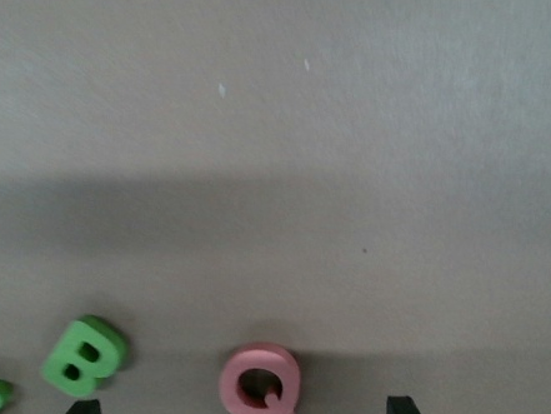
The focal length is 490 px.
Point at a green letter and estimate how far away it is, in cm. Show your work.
Pixel: (89, 353)
Edge pixels: (63, 390), (108, 325)
Apparent size = sqrt((108 - 63)^2 + (390 - 325)^2) = 79 px
Physical size ≈ 3.3 cm
Depth = focal length * physical size / apparent size = 490 * 3.3 / 79 = 20.5 cm
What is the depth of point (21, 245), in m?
0.196
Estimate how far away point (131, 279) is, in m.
0.196
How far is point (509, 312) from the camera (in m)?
0.189
